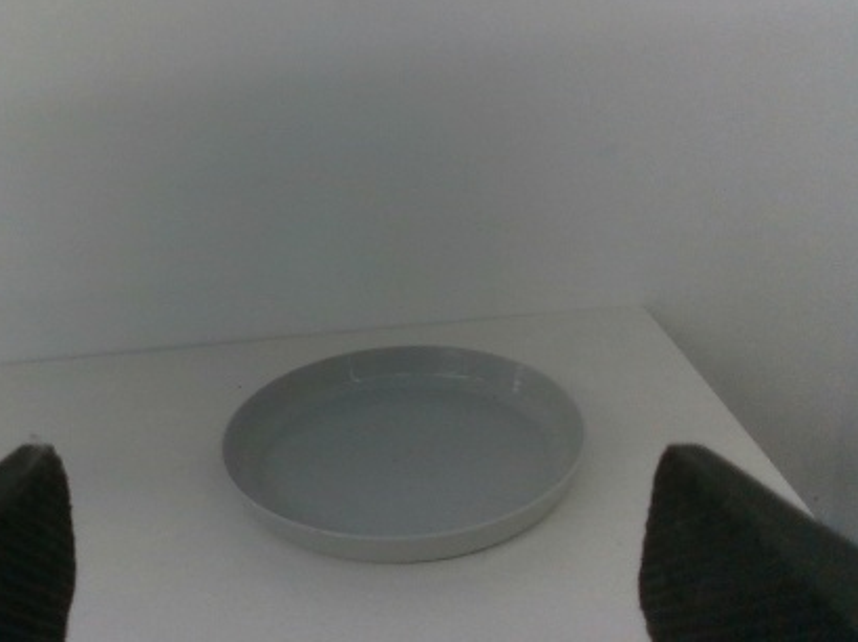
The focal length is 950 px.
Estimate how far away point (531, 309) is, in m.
0.650
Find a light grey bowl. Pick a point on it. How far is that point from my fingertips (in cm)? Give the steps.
Where the fingertips would meet: pixel (353, 525), depth ~ 11.9 cm
Light grey bowl: pixel (403, 450), depth ~ 50.6 cm
Forward = object depth - fingertip depth = 50.6 - 11.9 = 38.7 cm
Right of the fingertips ~ 5.1 cm
Down from the fingertips ~ 6.4 cm
Distance = sqrt(forward**2 + right**2 + down**2) = sqrt(38.7**2 + 5.1**2 + 6.4**2) = 39.6 cm
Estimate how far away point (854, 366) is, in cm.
64.1
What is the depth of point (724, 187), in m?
0.619
